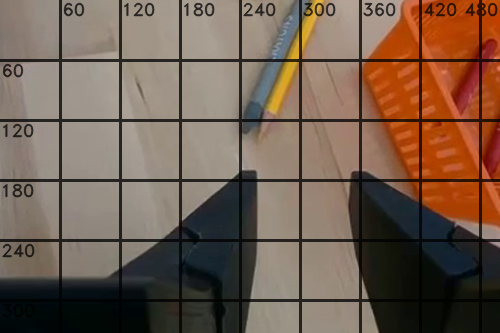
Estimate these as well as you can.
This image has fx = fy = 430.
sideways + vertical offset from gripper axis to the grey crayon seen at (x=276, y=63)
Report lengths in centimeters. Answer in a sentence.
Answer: Move the gripper 0.7 cm left and 0.3 cm up.
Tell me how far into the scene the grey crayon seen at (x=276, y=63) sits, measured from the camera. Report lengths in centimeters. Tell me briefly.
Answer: Around 21.9 cm.
